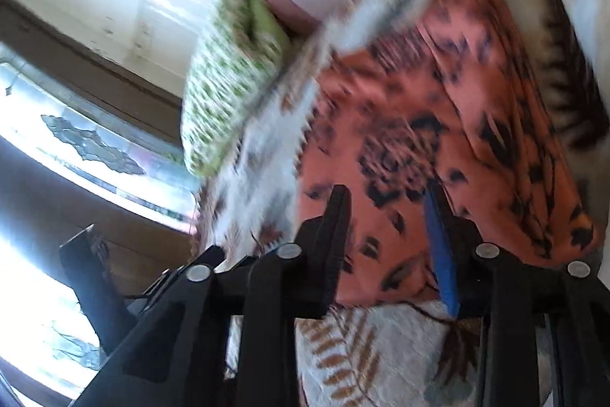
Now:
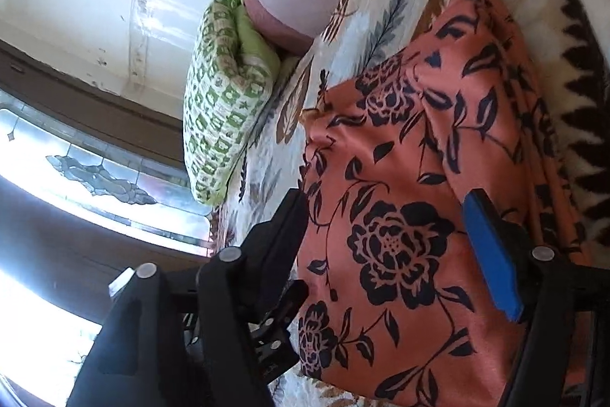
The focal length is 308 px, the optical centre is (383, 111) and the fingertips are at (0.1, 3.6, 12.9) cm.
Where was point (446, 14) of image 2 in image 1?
out of view
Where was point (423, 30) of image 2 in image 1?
[430, 10]
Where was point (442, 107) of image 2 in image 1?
[448, 51]
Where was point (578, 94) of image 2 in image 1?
[551, 50]
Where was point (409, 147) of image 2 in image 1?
[419, 89]
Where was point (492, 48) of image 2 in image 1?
[490, 14]
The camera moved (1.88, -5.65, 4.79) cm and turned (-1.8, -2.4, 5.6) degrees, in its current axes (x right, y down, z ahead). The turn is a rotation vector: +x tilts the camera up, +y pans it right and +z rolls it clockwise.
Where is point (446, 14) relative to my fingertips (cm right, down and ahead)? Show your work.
Same point in image 1: out of view, so can't triangulate
Depth by eye: about 22.9 cm
Right of the camera: about 4.9 cm
Down from the camera: about -7.6 cm
Offset = (right, down, depth) - fingertips = (4.9, -7.6, 22.9) - (0.1, 3.6, 12.9) = (4.8, -11.2, 10.0) cm
Would the fingertips close on that exact spot? no
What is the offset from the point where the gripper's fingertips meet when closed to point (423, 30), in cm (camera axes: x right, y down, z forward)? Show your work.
Same point in image 1: (430, 10)
Lens distortion: too large to triangulate
Depth by eye: about 30.2 cm
Right of the camera: about 4.1 cm
Down from the camera: about -8.2 cm
Offset = (right, down, depth) - fingertips = (4.1, -8.2, 30.2) - (0.1, 3.6, 12.9) = (4.0, -11.8, 17.3) cm
Would the fingertips close on that exact spot? no
